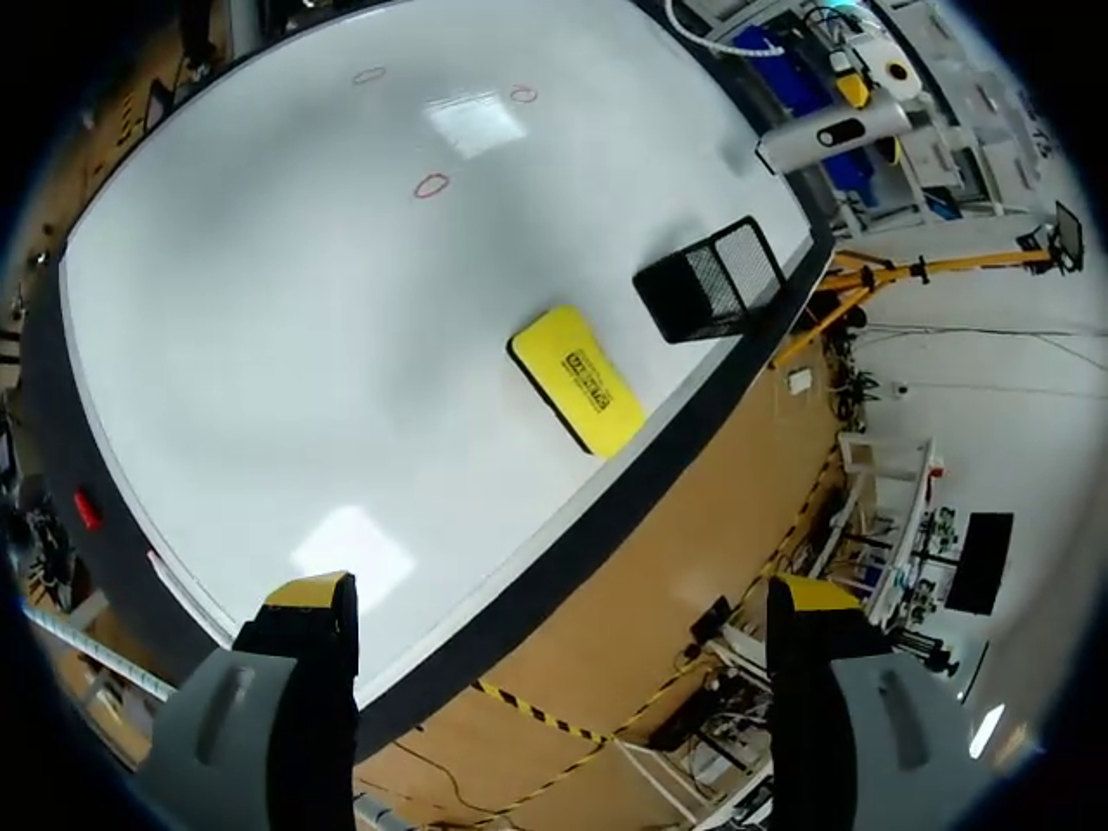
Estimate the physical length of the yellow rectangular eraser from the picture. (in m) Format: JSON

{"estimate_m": 0.111}

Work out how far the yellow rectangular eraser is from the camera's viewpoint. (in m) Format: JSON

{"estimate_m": 0.240}

